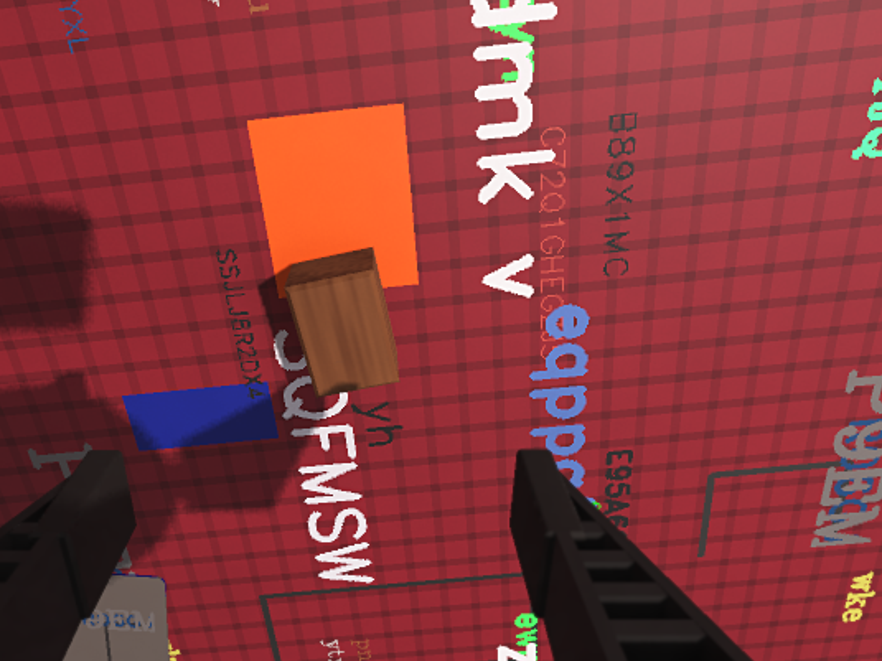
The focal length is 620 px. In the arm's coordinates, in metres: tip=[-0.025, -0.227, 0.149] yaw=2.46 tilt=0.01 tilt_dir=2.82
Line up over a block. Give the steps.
Block: pixel (343, 322)
Spot straight below the gripper: (338, 331)
Offset right in the picture ~ 0.000 m
Offset up in the picture ~ 0.003 m
Picture right, in the arm's axes = (cos(yaw), sin(yaw)) = (cos(2.46), sin(2.46)) = (-0.777, 0.630)
Picture up, in the arm's axes = (-sin(yaw), cos(yaw)) = (-0.630, -0.777)
Move = offset right * picture right + offset up * picture up = 0.000 * (-0.777, 0.630) + 0.003 * (-0.630, -0.777) = (-0.002, -0.002) m
Goal = tip + move = (-0.025, -0.227) + (-0.002, -0.002) = (-0.027, -0.229) m
Length of the move = sqrt((-0.002)**2 + (-0.002)**2) = 0.003 m
Lined up already (within 0.02 m)? 0.003 < 0.02, so yes
